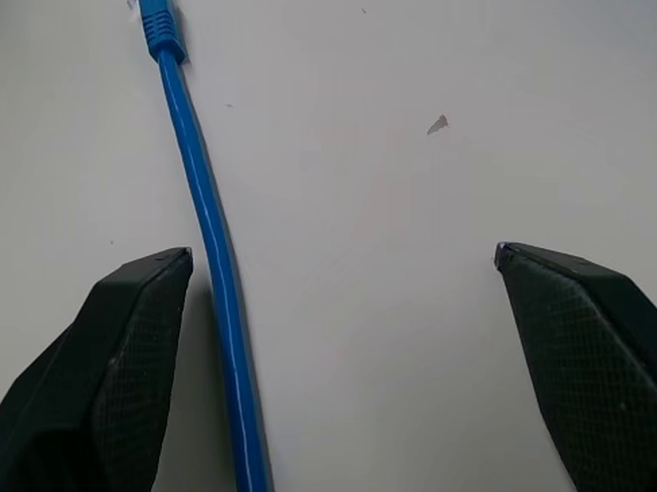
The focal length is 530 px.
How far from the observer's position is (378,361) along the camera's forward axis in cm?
10.0

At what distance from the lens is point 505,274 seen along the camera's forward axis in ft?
0.336

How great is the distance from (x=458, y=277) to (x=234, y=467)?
0.055 metres

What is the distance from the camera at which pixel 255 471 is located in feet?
0.285

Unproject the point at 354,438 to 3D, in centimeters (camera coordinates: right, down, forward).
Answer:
(0.4, 3.3, 9.3)

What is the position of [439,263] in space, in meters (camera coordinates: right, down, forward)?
(0.022, 0.003, 0.110)

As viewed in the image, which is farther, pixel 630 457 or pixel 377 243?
pixel 377 243

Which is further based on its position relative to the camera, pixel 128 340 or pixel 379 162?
pixel 379 162

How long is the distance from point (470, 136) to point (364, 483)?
0.080 m

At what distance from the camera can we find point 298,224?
11.3 centimetres

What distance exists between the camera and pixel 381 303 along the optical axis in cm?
10.5

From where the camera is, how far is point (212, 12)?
14.8cm

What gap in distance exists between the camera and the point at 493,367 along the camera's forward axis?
99mm

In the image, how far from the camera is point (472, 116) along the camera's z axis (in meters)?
0.131

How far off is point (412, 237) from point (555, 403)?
0.041m

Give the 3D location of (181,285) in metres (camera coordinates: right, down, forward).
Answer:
(-0.026, 0.007, 0.092)

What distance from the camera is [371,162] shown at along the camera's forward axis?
0.122m

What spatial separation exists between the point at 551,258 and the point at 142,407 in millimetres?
67

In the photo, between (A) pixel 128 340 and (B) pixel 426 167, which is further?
(B) pixel 426 167

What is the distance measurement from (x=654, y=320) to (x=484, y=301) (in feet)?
0.120
